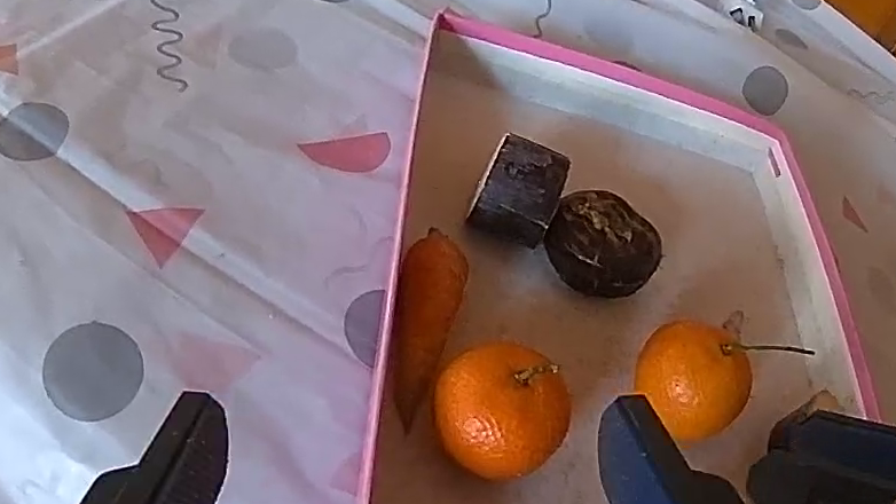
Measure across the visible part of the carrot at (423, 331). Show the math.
Actual span ~ 6.2 cm
Opposite edges: (405, 426), (442, 233)
Span in pixels = sqrt((442 - 405)**2 + (426 - 233)**2) = 197 px
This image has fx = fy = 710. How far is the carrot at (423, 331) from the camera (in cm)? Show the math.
Distance = focal length * actual span / span in pixels = 710 * 6.2 / 197 = 22.3 cm
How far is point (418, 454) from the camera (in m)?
0.198
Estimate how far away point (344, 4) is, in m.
0.338
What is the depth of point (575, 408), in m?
0.223
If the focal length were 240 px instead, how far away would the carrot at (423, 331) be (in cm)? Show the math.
Distance = focal length * actual span / span in pixels = 240 * 6.2 / 197 = 7.6 cm
